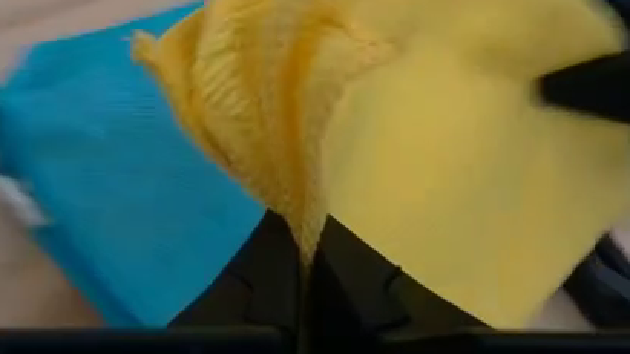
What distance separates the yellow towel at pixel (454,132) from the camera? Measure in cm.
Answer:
The camera is 17.5cm from the yellow towel at pixel (454,132).
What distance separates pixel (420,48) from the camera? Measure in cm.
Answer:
The camera is 16.8cm from pixel (420,48).
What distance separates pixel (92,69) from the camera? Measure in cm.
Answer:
The camera is 21.4cm from pixel (92,69).
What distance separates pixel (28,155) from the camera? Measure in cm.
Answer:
The camera is 18.3cm from pixel (28,155).
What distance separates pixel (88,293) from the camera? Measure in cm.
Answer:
The camera is 18.6cm from pixel (88,293).
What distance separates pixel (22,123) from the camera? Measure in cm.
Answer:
The camera is 18.5cm from pixel (22,123).
